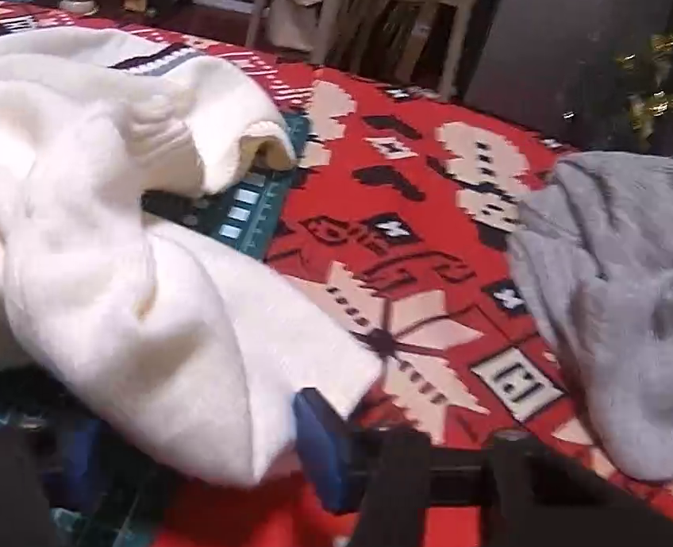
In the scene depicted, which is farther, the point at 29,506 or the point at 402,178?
the point at 402,178

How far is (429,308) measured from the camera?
0.262 m

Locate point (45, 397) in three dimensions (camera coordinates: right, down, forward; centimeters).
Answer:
(-9.5, 4.2, 17.5)

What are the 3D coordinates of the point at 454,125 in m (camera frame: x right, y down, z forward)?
(0.089, -0.106, 0.415)

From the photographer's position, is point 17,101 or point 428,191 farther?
point 428,191

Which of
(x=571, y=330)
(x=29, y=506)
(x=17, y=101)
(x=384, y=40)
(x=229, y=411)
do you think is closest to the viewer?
(x=29, y=506)

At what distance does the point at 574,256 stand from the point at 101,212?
9.20 inches

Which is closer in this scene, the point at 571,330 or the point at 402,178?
the point at 571,330

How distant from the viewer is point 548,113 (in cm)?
163.5

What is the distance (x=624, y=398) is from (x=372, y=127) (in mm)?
231

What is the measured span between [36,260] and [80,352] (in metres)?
0.025

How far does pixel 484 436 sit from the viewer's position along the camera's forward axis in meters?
0.218

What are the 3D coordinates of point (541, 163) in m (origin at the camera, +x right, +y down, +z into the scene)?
(0.153, -0.077, 0.408)

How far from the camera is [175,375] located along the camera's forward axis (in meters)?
0.119

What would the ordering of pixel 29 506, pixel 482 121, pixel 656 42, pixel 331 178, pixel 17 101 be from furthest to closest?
pixel 656 42
pixel 482 121
pixel 331 178
pixel 17 101
pixel 29 506

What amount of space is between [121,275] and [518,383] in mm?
183

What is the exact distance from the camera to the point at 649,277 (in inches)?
9.31

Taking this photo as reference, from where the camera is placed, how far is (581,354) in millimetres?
237

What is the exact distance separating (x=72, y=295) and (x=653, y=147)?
5.013 feet

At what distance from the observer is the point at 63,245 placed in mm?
118

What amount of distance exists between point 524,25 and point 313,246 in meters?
1.484

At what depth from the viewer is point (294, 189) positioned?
30.2 cm

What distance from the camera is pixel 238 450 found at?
122 millimetres
